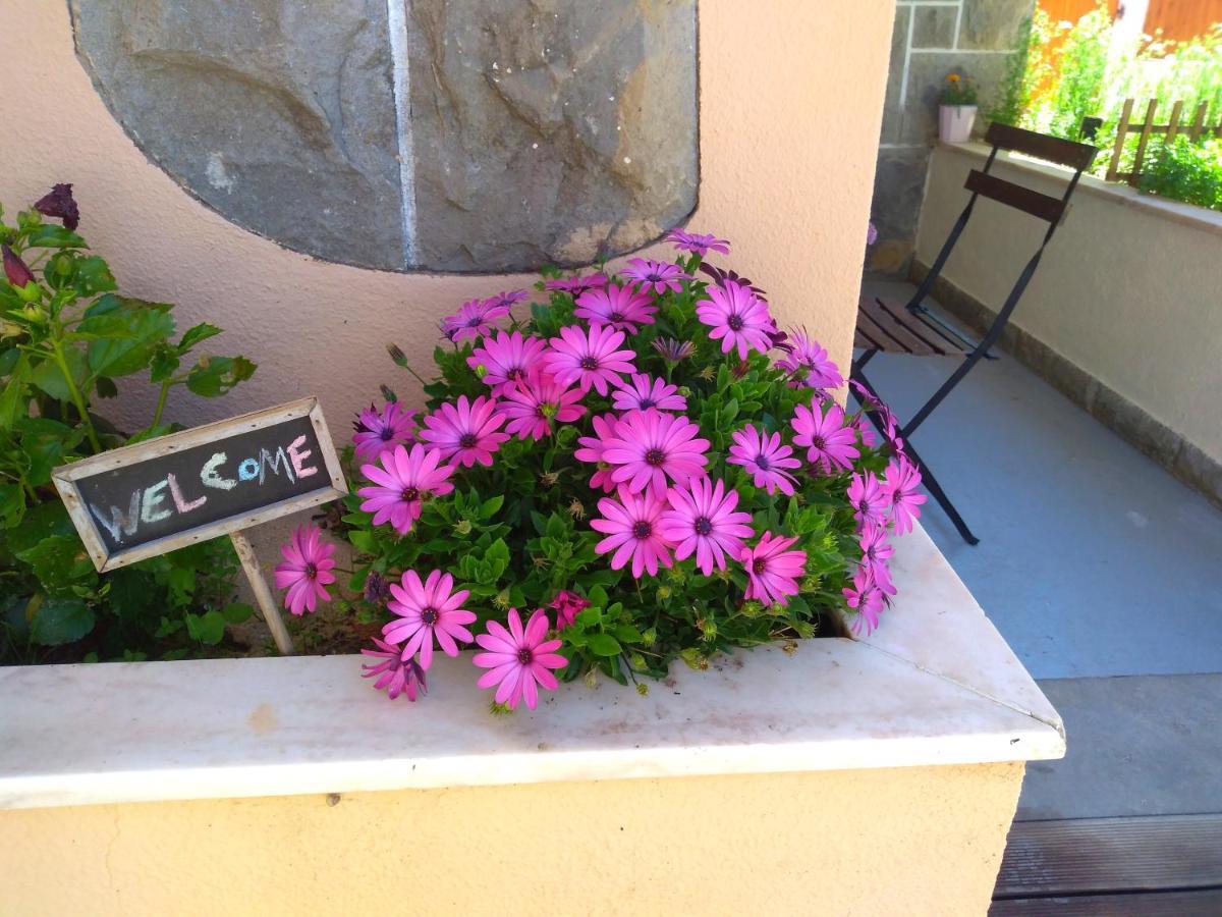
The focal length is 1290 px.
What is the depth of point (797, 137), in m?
1.101
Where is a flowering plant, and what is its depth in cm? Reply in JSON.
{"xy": [615, 489], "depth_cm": 93.3}
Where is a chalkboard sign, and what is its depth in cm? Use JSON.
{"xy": [200, 482], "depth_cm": 88.8}
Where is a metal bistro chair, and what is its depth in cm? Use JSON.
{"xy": [933, 329], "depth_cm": 213.7}
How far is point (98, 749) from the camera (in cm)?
86.8
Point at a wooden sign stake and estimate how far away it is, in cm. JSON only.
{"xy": [262, 593], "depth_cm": 94.5}
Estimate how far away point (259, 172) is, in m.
1.073
